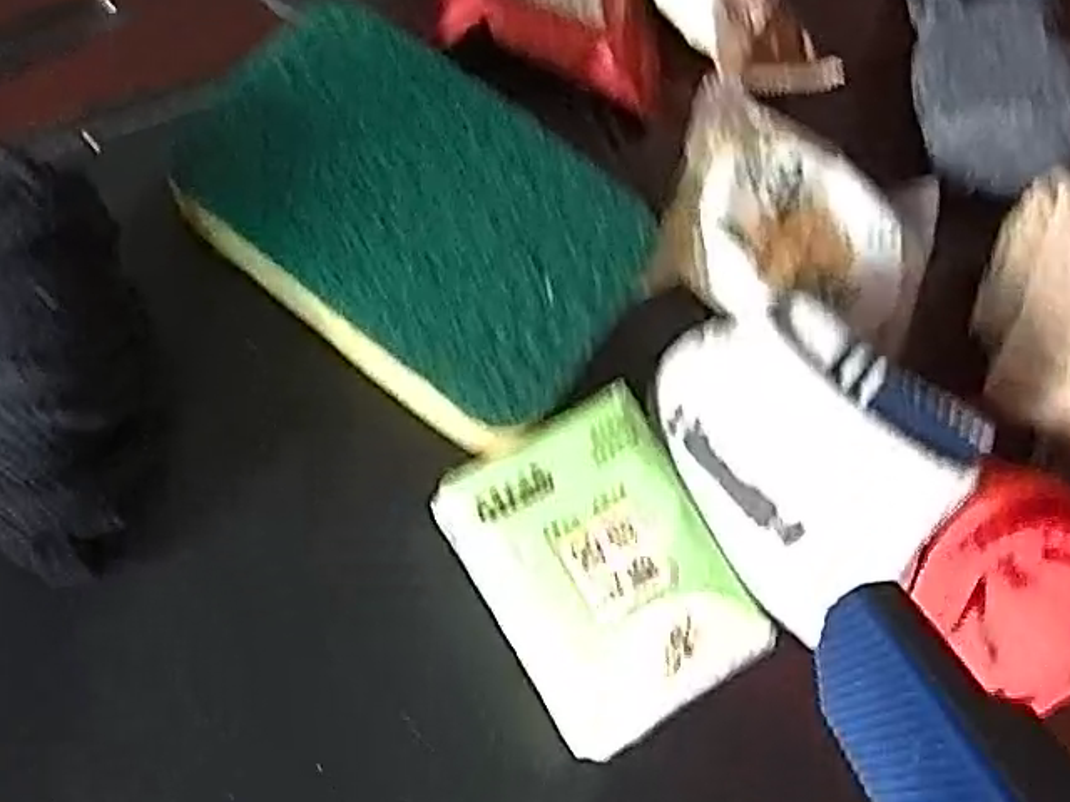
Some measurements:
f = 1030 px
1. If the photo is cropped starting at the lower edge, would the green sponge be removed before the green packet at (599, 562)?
No.
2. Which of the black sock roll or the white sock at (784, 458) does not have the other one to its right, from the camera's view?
The white sock.
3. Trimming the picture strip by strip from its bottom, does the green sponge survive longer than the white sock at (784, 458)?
Yes.
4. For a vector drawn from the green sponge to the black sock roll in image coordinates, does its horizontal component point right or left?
Left.
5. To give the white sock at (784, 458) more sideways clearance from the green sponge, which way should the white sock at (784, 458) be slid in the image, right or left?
Right.
